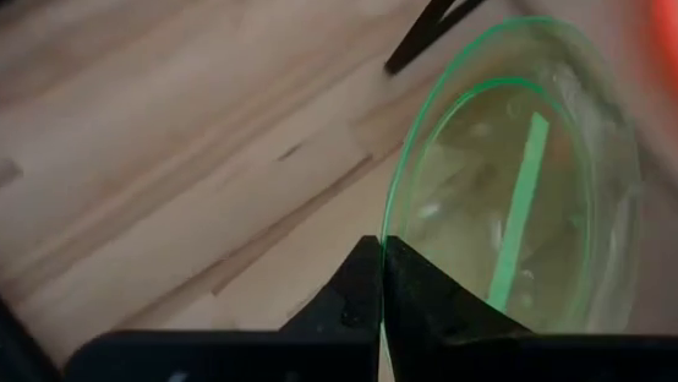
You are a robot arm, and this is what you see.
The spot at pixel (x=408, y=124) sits three hundred five millimetres from the camera.
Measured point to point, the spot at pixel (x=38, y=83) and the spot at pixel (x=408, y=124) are two hundred sixty millimetres apart.
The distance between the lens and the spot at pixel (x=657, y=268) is three hundred twenty-three millimetres.
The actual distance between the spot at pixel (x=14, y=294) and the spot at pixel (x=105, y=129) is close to one hundred seventeen millimetres.
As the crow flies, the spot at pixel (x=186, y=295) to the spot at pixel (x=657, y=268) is three hundred seventy-four millimetres.
